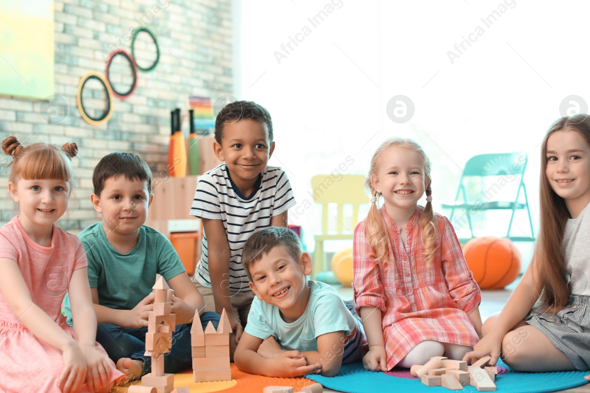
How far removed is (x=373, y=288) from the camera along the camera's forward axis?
1.85 meters

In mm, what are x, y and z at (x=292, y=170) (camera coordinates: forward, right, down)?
(5265, -17, -218)

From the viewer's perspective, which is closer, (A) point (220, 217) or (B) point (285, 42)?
(A) point (220, 217)

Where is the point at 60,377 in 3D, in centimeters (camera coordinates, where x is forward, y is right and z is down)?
(146, -54, 41)

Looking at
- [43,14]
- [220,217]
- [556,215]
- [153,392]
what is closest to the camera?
[153,392]

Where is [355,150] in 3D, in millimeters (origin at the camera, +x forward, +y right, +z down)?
(5061, 491, -375)

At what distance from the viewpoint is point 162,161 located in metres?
5.05

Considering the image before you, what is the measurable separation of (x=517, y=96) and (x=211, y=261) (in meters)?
3.20

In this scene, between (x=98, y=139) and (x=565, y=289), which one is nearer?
(x=565, y=289)

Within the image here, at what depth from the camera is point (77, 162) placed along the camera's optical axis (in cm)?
437

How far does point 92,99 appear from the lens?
4527mm

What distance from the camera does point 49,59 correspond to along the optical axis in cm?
419

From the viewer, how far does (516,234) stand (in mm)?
4508

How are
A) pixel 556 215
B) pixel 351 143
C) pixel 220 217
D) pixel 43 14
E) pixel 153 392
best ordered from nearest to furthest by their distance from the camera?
1. pixel 153 392
2. pixel 556 215
3. pixel 220 217
4. pixel 43 14
5. pixel 351 143

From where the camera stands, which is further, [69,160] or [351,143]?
[351,143]

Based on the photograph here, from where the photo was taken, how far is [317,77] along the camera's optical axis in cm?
516

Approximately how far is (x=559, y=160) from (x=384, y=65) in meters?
3.47

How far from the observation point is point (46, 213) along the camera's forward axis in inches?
63.2

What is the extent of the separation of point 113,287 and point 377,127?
135 inches

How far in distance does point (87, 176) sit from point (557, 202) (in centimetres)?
344

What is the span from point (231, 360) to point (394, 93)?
3.43 metres

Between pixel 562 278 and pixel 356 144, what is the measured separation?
3384 mm

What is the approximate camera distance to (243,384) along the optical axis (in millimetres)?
1628
